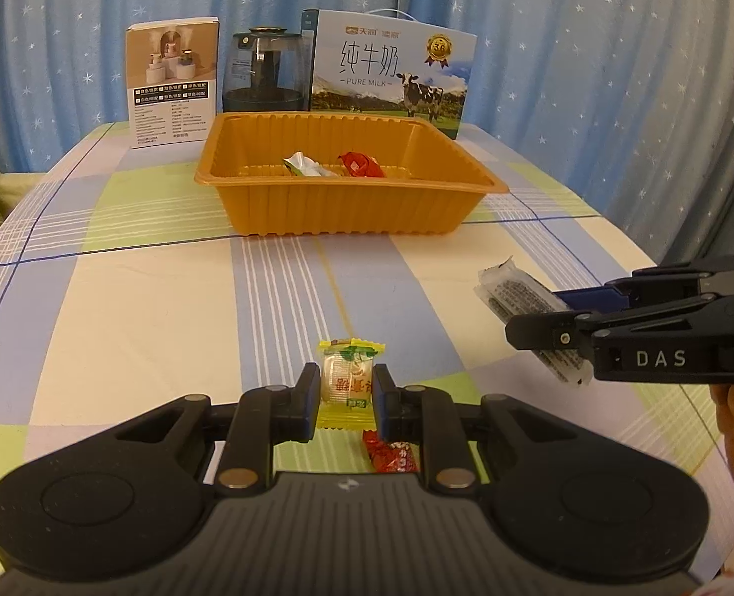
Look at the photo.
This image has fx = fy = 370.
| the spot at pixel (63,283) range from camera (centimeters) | 23.3 |
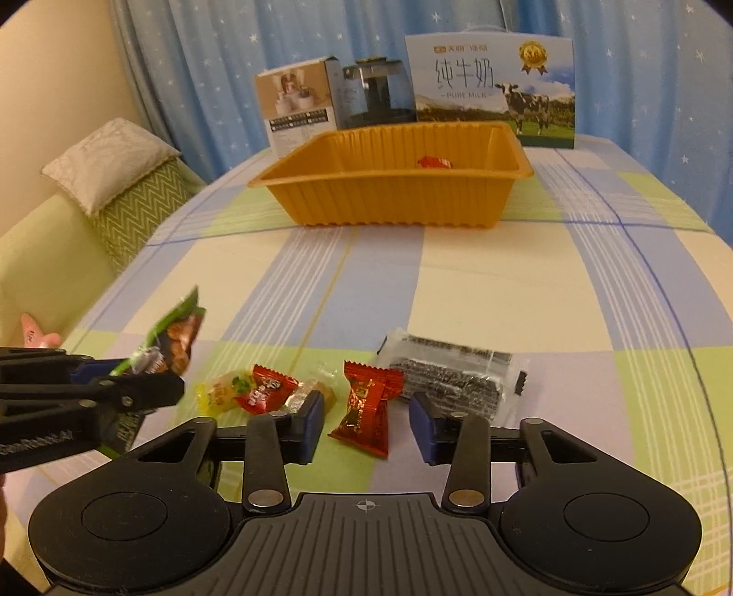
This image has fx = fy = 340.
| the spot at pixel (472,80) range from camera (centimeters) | 42.5 |
